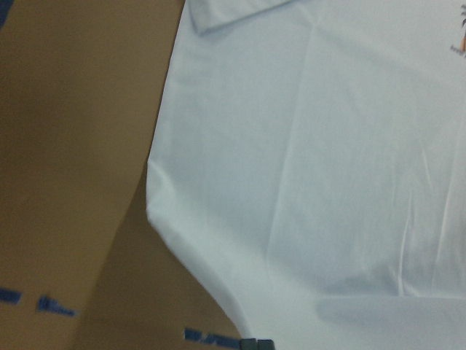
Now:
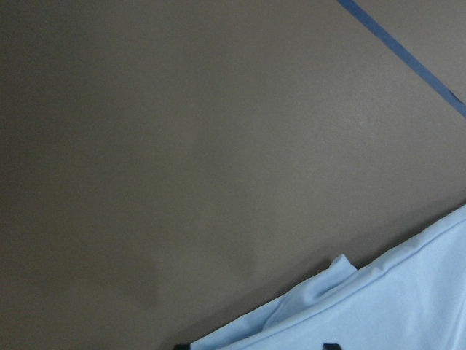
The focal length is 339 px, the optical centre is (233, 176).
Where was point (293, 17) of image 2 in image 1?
out of view
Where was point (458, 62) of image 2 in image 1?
out of view
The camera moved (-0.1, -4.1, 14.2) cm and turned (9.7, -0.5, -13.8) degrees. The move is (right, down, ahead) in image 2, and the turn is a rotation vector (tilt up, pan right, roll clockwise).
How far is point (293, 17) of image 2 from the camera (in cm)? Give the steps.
In image 1: out of view, so can't triangulate
Estimated depth ≈ 23.1 cm
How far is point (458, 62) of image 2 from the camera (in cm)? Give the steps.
In image 1: out of view, so can't triangulate
Estimated depth ≈ 27.4 cm
